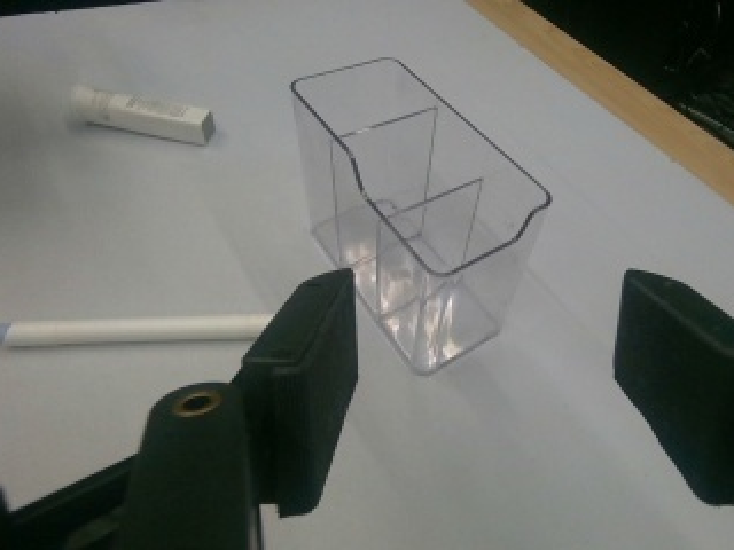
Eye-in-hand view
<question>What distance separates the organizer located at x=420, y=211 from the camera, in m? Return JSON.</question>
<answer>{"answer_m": 0.234}</answer>
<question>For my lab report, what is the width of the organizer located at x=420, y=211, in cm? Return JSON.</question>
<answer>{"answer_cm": 15.5}</answer>
